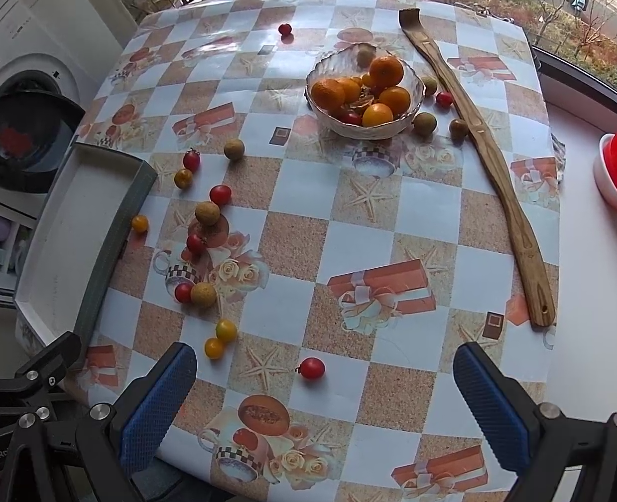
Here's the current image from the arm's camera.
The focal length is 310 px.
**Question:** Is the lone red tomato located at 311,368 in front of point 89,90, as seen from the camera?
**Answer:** Yes

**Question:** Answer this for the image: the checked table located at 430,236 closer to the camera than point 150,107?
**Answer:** Yes

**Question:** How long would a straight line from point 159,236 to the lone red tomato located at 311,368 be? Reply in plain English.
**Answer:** Between point 159,236 and the lone red tomato located at 311,368, the distance is 0.232 m.

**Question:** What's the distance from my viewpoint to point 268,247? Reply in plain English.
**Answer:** The camera depth at point 268,247 is 0.309 m.

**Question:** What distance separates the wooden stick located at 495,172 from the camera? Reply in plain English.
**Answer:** The image puts the wooden stick located at 495,172 at a depth of 0.276 m.

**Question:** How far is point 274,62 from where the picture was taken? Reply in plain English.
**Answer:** The z-distance from the camera to point 274,62 is 0.374 m.

